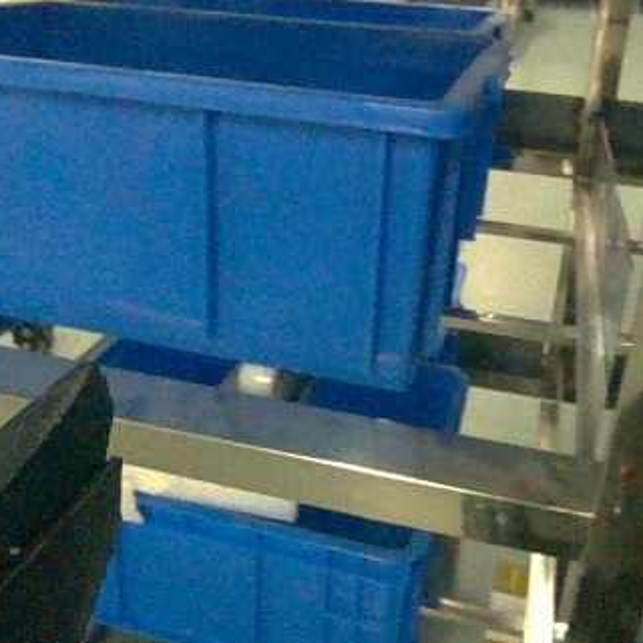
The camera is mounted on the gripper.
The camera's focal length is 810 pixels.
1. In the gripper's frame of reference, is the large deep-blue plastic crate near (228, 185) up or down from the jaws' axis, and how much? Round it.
Shift 6 in down.
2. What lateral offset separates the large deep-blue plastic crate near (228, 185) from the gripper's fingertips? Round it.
4 in left, approximately.
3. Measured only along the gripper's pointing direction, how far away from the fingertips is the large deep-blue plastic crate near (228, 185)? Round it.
13 in from the fingertips.
